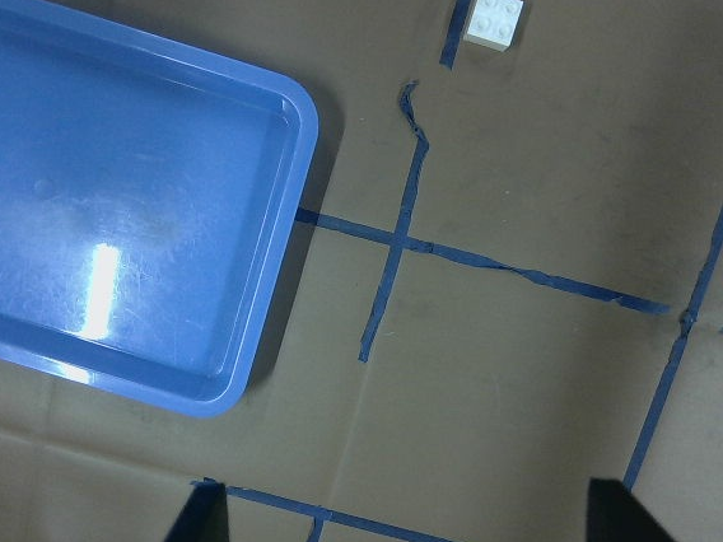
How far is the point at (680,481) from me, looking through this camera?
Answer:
48.3 centimetres
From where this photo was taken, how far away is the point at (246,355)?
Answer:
44.5 centimetres
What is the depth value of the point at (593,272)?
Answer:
46.1 centimetres
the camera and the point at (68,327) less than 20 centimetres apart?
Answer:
nope
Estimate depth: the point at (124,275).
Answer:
46.9 centimetres
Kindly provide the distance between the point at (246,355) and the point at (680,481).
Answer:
37.1 centimetres
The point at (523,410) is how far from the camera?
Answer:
47.8 centimetres
